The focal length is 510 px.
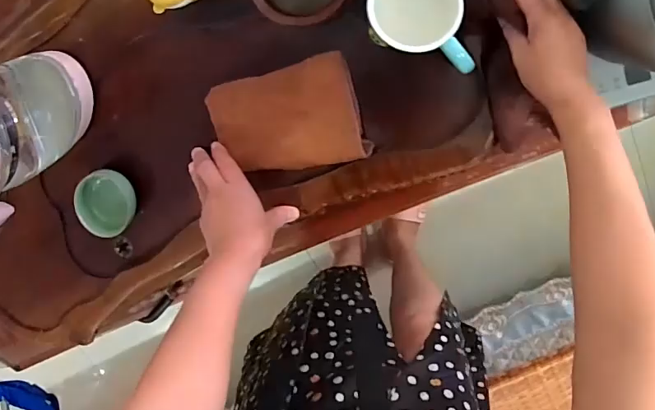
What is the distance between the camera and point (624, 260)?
0.979 feet

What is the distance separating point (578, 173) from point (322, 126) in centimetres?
26.2

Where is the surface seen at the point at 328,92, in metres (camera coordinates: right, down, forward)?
(0.000, -0.117, 0.516)

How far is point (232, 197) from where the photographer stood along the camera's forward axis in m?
0.517

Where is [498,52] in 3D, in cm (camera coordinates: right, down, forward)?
(17.6, -16.5, 49.5)

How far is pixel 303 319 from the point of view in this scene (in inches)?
28.98

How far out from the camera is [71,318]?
65.6cm

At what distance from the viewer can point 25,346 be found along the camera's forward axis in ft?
2.347

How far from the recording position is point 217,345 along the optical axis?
39.5cm

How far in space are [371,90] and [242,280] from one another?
1.172ft

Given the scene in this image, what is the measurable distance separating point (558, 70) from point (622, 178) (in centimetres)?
10.9

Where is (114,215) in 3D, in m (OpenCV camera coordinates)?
(-0.256, 0.008, 0.568)

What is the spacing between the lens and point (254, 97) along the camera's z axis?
1.742 ft

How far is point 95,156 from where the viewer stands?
1.971ft

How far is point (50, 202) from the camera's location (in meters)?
0.602
